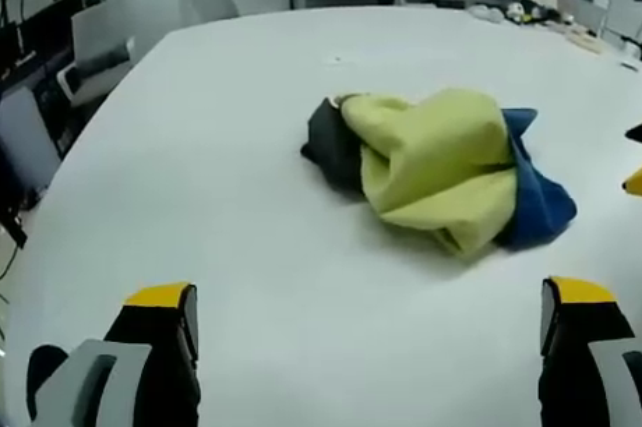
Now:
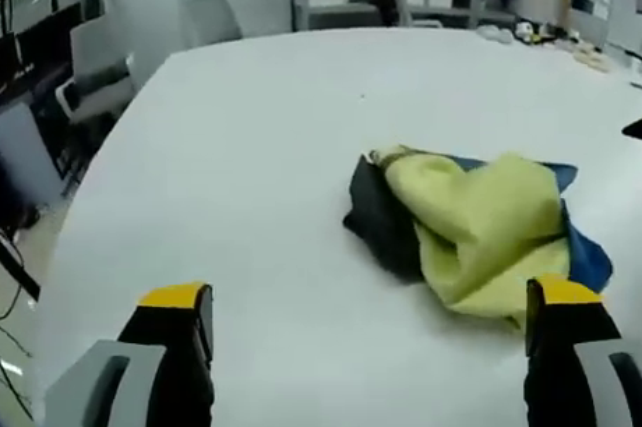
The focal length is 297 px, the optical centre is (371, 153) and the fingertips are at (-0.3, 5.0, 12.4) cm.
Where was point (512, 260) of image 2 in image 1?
[454, 181]
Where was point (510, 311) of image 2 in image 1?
[444, 223]
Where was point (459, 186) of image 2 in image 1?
[404, 113]
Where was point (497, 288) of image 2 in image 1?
[433, 201]
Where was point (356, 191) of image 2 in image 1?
[314, 126]
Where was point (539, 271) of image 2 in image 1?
[481, 192]
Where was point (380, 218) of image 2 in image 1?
[334, 148]
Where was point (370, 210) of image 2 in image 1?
[326, 141]
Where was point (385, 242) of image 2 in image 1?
[336, 166]
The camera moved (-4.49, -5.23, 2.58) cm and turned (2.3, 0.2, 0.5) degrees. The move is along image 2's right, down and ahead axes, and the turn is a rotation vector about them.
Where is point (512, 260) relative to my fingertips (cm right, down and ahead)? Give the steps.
Same point in image 1: (454, 181)
Lens distortion: too large to triangulate
Depth ≈ 19.8 cm
Right of the camera ≈ 10.8 cm
Down from the camera ≈ 8.2 cm
Offset = (right, down, depth) - fingertips = (10.8, 8.2, 19.8) - (-0.3, 5.0, 12.4) = (11.1, 3.2, 7.4) cm
Between the fingers? no
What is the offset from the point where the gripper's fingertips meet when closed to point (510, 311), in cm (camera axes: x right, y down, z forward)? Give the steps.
Same point in image 1: (444, 223)
Lens distortion: too large to triangulate
Depth ≈ 16.4 cm
Right of the camera ≈ 9.4 cm
Down from the camera ≈ 10.7 cm
Offset = (right, down, depth) - fingertips = (9.4, 10.7, 16.4) - (-0.3, 5.0, 12.4) = (9.7, 5.7, 4.0) cm
Between the fingers? no
